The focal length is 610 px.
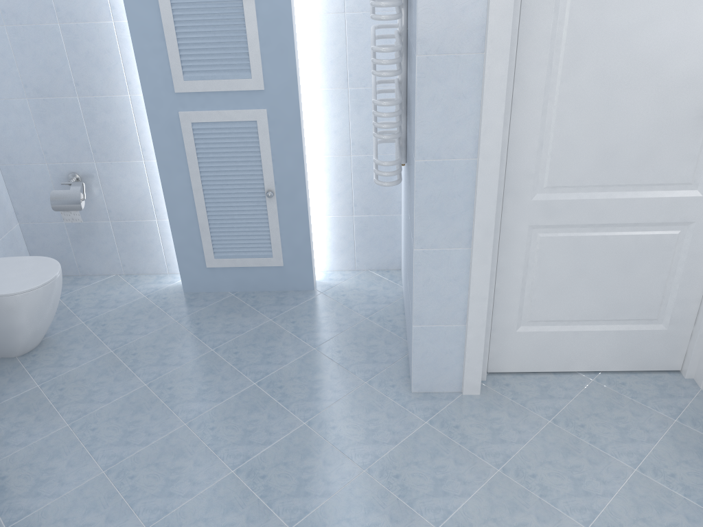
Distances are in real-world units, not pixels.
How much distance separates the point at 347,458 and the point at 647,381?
129 centimetres

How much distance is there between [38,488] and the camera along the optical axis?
214 cm

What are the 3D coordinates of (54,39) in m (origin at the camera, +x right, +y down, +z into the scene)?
(-1.37, -1.03, 2.81)

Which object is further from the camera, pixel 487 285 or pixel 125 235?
pixel 125 235

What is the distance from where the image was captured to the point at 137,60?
2652 millimetres

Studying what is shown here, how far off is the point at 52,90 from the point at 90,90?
7.2 inches

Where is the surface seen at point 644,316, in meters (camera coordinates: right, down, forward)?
(1.16, 0.21, 2.42)

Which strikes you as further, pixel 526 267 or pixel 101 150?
pixel 101 150

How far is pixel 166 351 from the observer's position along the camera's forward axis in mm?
2801

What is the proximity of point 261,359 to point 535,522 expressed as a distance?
1.32 meters

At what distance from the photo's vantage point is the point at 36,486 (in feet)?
7.05

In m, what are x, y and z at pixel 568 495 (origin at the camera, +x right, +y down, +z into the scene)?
(0.72, 0.77, 2.03)

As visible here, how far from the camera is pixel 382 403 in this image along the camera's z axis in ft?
8.04

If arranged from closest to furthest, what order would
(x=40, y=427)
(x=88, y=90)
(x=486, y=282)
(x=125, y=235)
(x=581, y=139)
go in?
(x=581, y=139)
(x=486, y=282)
(x=40, y=427)
(x=88, y=90)
(x=125, y=235)

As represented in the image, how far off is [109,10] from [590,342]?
2.54 meters

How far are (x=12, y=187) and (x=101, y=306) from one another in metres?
0.78

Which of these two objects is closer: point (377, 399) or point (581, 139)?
point (581, 139)

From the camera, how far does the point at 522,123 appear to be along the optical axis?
2.04 meters

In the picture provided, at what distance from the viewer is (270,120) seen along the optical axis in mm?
2766

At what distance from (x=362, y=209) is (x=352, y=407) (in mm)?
1144

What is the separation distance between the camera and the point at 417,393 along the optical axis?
2492mm

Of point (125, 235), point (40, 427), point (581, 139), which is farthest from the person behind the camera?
point (125, 235)

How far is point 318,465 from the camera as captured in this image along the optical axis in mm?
2183
